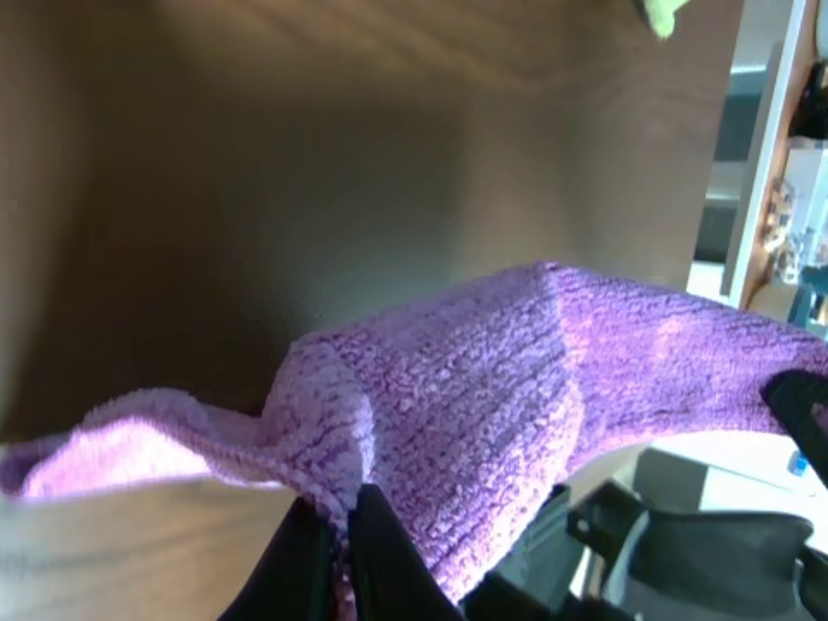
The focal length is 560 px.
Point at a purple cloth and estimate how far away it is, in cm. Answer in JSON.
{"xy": [451, 402], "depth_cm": 14.9}
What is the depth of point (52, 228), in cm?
22.2
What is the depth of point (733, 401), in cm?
22.6
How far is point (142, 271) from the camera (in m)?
0.252
